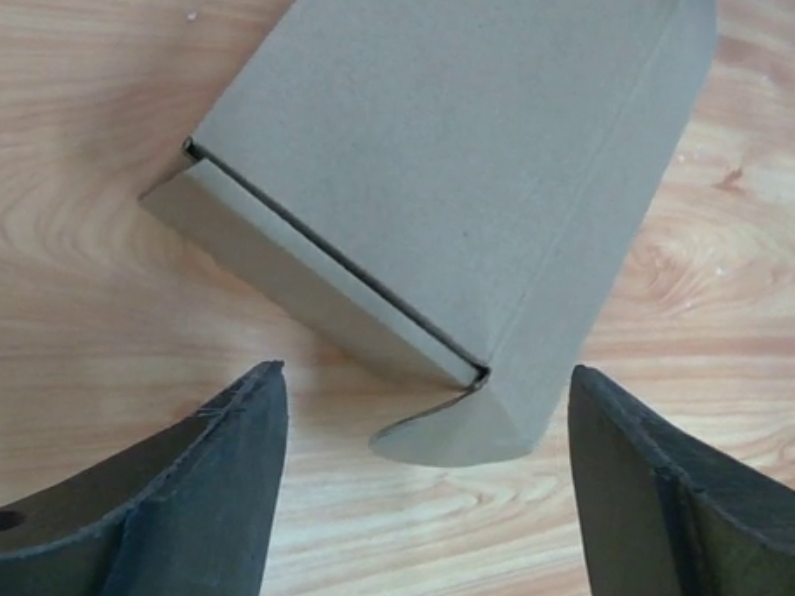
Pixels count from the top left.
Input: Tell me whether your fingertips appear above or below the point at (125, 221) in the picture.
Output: The fingertips appear below the point at (125, 221) in the picture.
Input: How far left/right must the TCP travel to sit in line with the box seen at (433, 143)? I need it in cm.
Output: Close to 0.1 cm right.
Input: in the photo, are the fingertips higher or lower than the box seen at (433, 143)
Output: The fingertips are lower in the photo.
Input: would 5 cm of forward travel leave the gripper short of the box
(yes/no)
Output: yes
